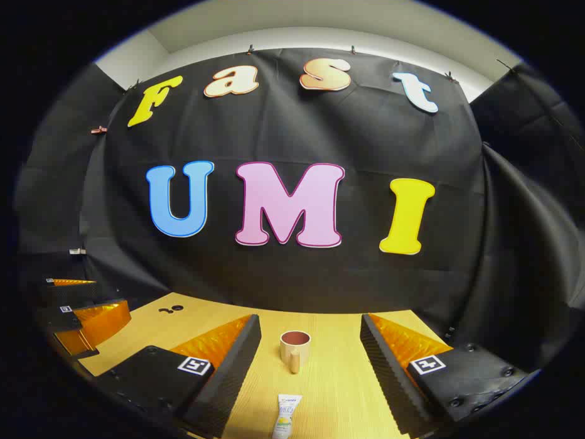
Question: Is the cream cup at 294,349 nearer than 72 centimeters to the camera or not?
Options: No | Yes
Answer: Yes

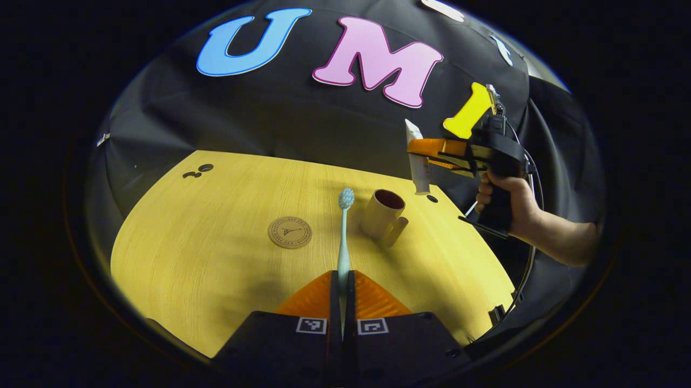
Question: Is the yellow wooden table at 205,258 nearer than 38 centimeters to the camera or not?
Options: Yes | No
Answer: Yes

